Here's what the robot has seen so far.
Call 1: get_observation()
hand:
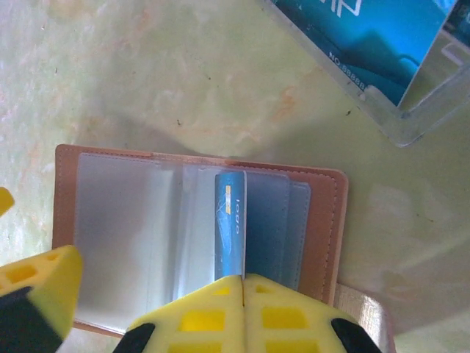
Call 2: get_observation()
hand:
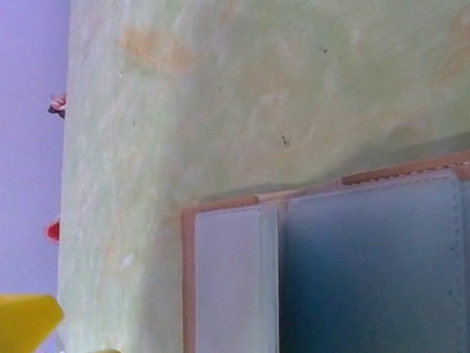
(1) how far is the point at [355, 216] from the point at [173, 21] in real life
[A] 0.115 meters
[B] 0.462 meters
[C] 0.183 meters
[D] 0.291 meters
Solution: [C]
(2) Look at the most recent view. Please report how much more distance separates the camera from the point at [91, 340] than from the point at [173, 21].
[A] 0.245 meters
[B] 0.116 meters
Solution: [B]
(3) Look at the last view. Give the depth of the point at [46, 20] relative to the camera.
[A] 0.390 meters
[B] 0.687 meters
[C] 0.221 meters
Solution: [B]
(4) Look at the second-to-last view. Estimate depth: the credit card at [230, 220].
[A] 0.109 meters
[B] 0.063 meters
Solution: [A]
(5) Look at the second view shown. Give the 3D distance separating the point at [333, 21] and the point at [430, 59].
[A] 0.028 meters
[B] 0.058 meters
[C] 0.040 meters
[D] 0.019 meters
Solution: [C]
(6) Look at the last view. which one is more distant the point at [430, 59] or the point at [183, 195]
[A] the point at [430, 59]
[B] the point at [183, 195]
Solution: [B]
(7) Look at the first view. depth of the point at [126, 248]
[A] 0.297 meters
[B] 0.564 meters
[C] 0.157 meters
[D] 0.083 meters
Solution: [C]
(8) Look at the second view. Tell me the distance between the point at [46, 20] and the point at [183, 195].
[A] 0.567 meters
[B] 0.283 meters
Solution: [A]
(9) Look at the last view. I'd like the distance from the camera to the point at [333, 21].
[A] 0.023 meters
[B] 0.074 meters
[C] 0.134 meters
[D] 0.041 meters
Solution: [C]
